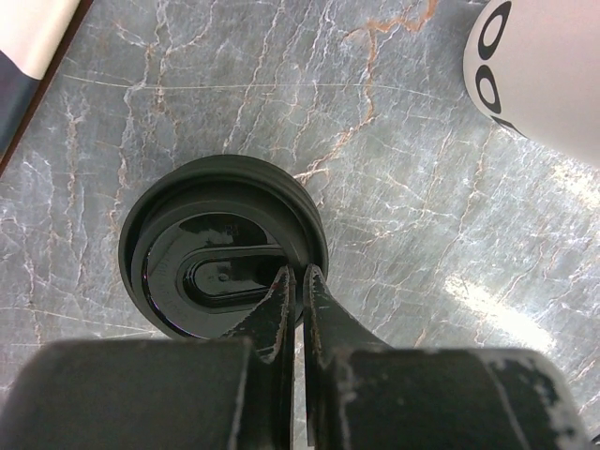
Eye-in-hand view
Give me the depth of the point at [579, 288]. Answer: 8.5 inches
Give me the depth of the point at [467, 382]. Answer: 1.2 inches
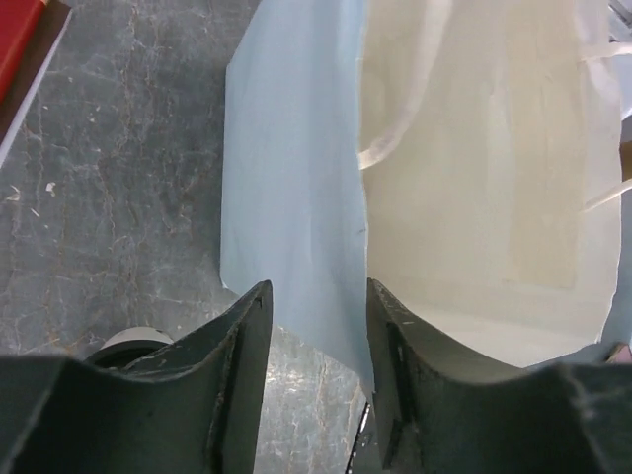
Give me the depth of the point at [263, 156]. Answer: 9.0 inches
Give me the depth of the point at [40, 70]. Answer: 11.9 inches
